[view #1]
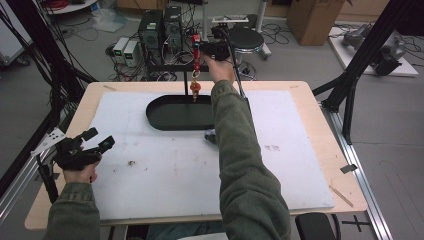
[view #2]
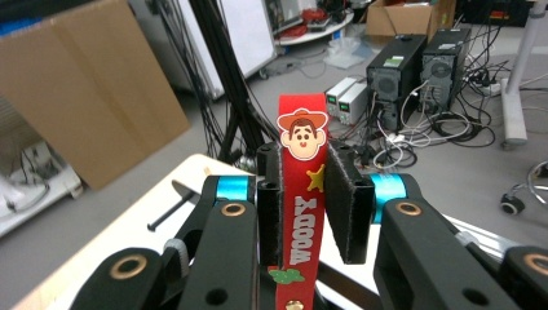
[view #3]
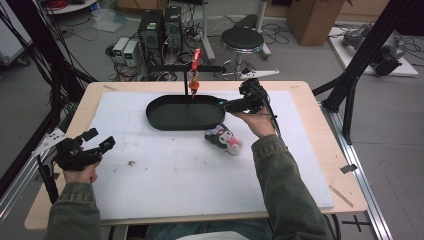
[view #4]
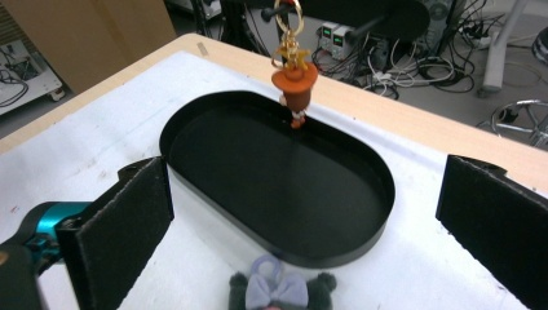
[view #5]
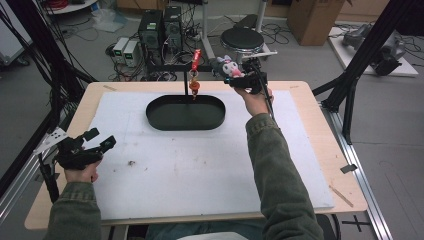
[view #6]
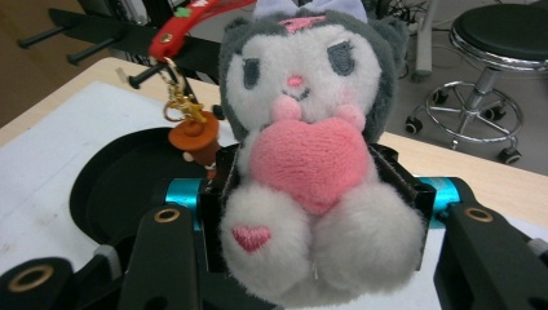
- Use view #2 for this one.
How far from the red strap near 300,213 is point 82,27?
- 1.69 m
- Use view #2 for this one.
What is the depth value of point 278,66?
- 2.44 m
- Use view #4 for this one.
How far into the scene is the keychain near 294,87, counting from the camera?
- 0.24 m
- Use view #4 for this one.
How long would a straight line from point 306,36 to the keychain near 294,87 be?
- 1.76 m
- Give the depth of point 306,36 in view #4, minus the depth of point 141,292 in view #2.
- 1.79 m
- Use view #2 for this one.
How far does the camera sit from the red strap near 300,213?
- 0.12 m
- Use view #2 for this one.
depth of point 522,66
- 1.24 m
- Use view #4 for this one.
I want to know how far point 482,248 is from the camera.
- 0.08 m
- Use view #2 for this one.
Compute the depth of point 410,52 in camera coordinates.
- 1.32 m
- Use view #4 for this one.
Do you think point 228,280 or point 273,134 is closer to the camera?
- Point 228,280
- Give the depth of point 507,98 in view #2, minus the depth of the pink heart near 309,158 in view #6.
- 1.27 m
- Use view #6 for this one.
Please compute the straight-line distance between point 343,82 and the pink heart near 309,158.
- 0.03 m
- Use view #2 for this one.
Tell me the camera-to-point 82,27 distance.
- 1.36 m
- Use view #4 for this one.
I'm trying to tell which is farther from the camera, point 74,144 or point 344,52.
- Point 344,52
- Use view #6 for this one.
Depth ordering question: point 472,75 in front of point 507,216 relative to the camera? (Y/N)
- N
